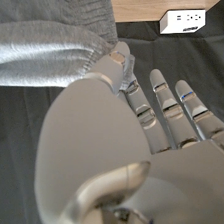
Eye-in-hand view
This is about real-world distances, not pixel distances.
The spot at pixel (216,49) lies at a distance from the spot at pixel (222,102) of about 19.7 centimeters.
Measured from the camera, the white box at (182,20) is 45.9 centimeters away.
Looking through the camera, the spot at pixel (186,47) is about 52.9 centimeters away.
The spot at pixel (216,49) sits 52.6 centimeters from the camera.
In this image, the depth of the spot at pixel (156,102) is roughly 53.9 centimeters.
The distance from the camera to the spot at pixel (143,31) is 52.5 centimeters.
